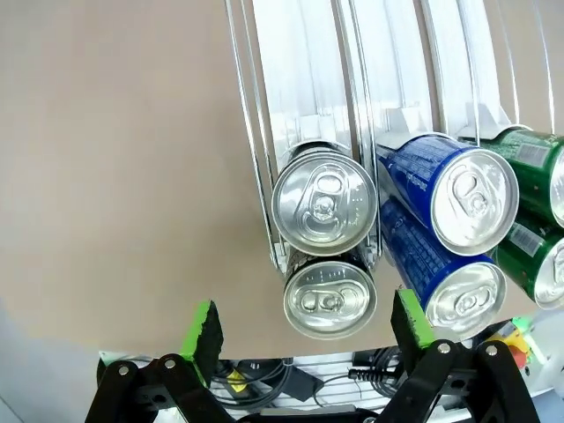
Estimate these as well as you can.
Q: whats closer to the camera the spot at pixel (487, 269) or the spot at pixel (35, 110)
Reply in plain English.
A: Pretty sure it's the spot at pixel (487, 269).
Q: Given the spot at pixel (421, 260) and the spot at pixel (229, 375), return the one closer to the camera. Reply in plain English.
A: The spot at pixel (421, 260) is nearer the lens.
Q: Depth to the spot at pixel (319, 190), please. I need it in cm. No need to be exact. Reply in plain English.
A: Estimated at 15 cm.
